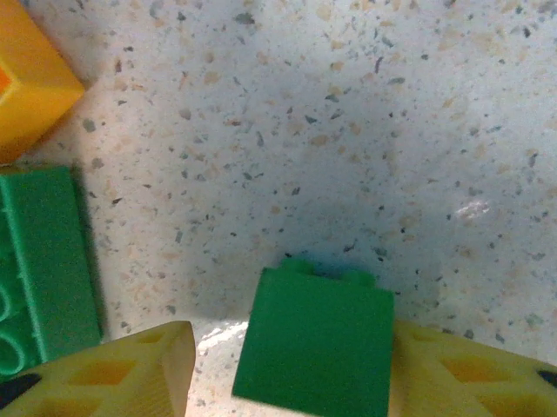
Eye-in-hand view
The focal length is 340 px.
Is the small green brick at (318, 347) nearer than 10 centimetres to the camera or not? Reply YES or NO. YES
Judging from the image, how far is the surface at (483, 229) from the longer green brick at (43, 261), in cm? Approximately 10.8 centimetres
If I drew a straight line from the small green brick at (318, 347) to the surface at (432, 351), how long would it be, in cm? Approximately 2.4 centimetres
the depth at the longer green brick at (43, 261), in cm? Approximately 8.3 centimetres
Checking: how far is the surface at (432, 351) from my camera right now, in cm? Approximately 7.1 centimetres
